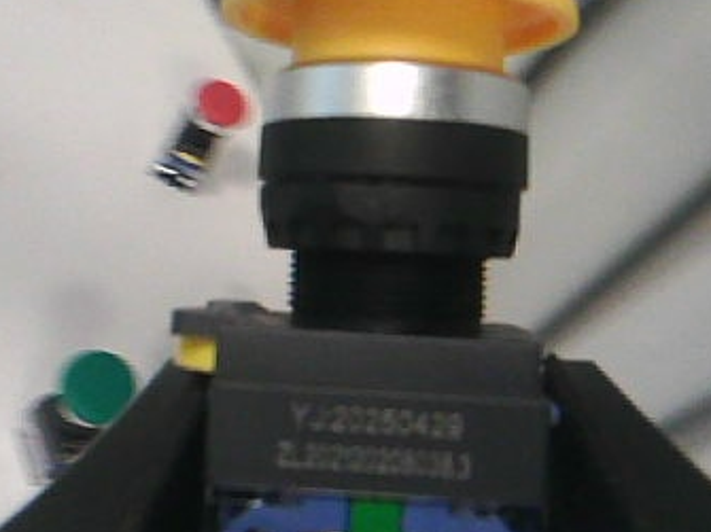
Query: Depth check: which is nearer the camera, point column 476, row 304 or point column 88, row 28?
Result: point column 476, row 304
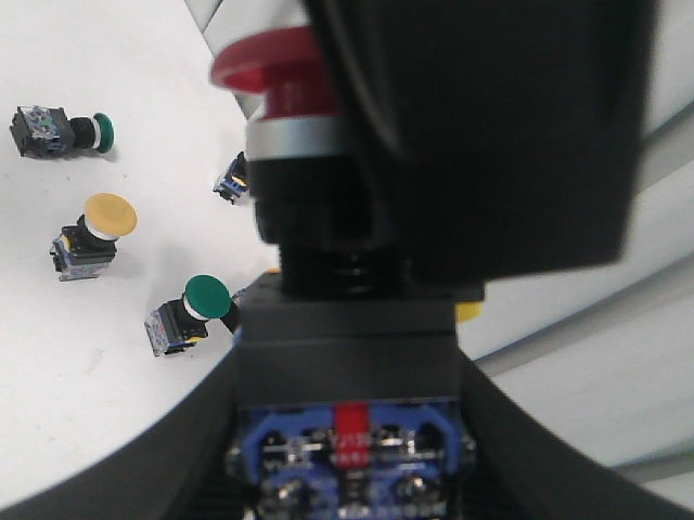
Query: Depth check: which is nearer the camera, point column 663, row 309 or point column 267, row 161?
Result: point column 267, row 161
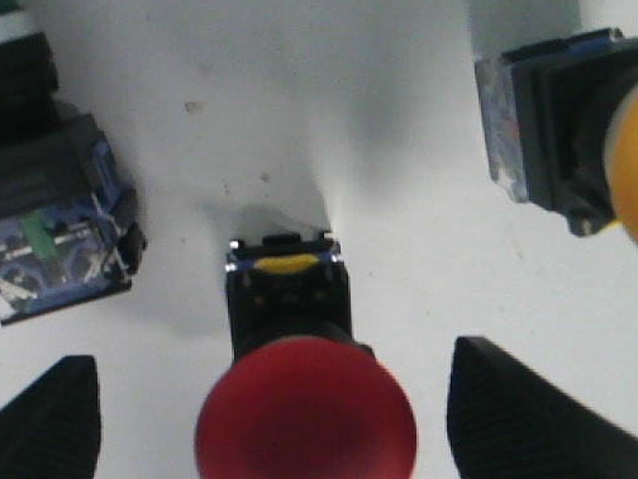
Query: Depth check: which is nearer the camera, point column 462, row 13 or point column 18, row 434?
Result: point column 18, row 434
